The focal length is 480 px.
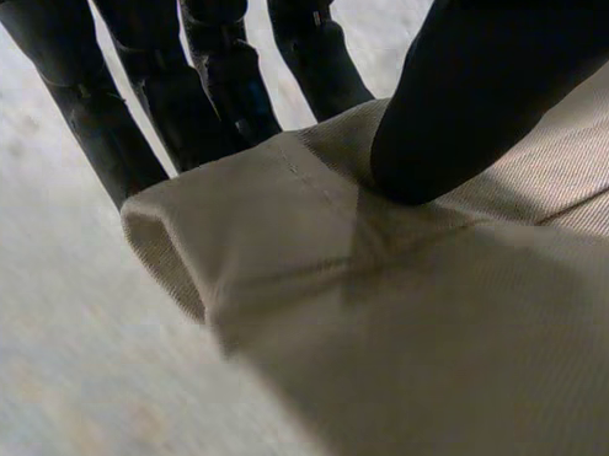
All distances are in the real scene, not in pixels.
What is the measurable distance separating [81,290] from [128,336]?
0.08 m

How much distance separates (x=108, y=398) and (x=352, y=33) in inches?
22.77

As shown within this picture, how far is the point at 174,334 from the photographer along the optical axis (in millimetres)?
529

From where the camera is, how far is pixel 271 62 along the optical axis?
675mm

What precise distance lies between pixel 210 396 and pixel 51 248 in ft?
0.82

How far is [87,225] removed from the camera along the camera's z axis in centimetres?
56.0

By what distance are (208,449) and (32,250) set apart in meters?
0.30

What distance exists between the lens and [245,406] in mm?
513

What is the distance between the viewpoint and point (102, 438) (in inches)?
19.07

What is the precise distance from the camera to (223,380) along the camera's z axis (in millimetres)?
520

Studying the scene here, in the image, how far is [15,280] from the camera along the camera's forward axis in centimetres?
52.7

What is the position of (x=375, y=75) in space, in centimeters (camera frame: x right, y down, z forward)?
(9.9, -21.5, 68.5)

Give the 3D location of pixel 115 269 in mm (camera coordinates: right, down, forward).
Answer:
(-219, 48, 546)

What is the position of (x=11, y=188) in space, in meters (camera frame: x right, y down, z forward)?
(-0.354, -0.048, 0.563)

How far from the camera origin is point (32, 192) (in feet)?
1.85

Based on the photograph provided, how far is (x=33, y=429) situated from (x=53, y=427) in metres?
0.02

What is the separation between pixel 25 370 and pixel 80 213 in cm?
18.6

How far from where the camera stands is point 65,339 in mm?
512
